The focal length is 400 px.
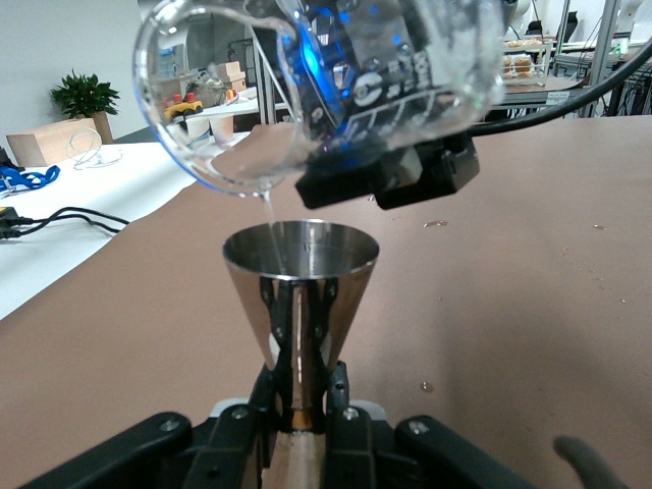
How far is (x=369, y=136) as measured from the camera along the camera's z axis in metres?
0.148

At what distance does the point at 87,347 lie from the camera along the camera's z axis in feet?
1.203

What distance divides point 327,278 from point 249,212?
0.564 m

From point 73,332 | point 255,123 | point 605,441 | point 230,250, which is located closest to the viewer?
point 230,250

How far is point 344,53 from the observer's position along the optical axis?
140 millimetres

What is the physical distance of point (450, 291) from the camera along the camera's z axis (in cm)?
40.3

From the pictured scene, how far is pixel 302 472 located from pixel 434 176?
0.489 ft

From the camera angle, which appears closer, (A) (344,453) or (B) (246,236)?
(A) (344,453)

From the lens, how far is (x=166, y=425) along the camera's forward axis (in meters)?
0.110

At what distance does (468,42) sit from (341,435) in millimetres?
135

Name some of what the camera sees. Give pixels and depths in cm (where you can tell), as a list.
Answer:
- thin stream (270, 208)
- beaker (305, 91)
- cone-shaped metal cup (301, 296): 9.9 cm

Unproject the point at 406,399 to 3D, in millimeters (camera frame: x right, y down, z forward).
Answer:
(57, 110, 286)

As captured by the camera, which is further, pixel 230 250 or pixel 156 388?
pixel 156 388

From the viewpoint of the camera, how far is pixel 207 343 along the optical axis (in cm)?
36.0

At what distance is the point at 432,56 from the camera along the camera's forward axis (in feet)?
0.448

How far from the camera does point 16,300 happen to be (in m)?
0.466

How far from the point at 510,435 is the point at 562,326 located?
134 mm

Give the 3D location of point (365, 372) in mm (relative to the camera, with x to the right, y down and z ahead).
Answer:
(29, 98, 314)
